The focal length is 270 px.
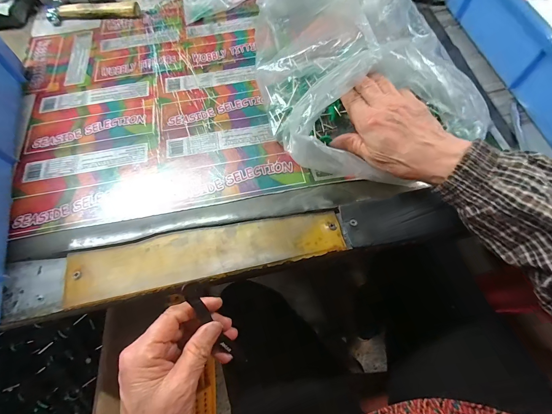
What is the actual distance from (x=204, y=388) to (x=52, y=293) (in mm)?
588

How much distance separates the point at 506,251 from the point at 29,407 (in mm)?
591

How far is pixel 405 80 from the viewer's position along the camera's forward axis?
1.024 feet

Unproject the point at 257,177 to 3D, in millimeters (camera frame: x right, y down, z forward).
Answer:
(-22, -35, 315)

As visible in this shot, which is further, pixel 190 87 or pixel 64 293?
pixel 190 87

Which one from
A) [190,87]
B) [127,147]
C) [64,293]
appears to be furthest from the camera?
[190,87]

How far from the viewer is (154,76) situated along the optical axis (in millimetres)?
395

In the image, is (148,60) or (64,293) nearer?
(64,293)

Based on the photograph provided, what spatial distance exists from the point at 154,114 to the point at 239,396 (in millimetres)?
515

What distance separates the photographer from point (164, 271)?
0.274 metres

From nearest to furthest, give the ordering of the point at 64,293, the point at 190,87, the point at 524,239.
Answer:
1. the point at 524,239
2. the point at 64,293
3. the point at 190,87

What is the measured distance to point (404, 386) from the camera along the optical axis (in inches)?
16.74

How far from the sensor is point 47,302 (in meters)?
0.266

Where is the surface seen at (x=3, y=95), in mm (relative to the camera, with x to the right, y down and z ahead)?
(-352, -144, 338)

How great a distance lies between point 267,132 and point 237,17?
0.256 meters

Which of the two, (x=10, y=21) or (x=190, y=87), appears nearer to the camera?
(x=190, y=87)

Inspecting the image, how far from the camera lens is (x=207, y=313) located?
9.43 inches

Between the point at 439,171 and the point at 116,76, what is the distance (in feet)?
1.462

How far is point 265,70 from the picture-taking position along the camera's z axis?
36.7cm

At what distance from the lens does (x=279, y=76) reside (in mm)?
358

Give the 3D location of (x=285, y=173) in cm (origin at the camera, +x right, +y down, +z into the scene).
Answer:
(1.1, -4.0, 31.7)

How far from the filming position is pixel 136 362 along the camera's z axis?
0.659ft

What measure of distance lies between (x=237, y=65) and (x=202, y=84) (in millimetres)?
62
